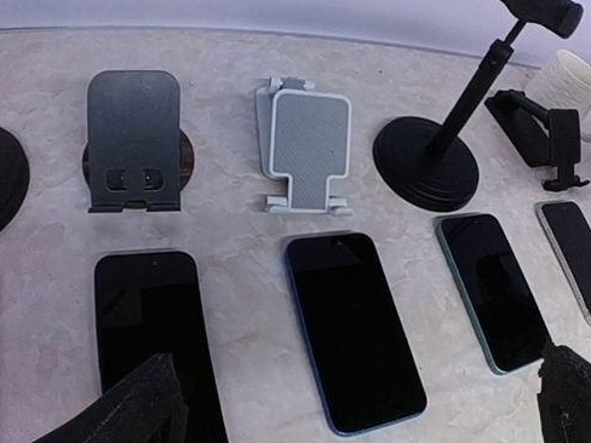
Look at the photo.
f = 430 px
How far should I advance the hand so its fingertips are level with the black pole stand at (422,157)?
Still 12.1 inches.
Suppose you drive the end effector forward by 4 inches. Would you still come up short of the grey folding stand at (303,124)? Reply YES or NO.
YES
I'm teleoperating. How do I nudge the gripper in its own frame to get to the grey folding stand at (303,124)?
Go 1.6 inches left, 1.1 inches down and 9.9 inches forward.
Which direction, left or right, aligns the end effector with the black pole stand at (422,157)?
Right for the black pole stand at (422,157).
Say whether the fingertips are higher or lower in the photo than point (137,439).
The fingertips are higher in the photo.
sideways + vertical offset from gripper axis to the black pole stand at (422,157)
The alignment correction needed for the black pole stand at (422,157) in the tool frame is 2.5 inches right and 3.3 inches down.
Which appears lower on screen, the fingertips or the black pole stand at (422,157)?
In the photo, the fingertips appear lower than the black pole stand at (422,157).
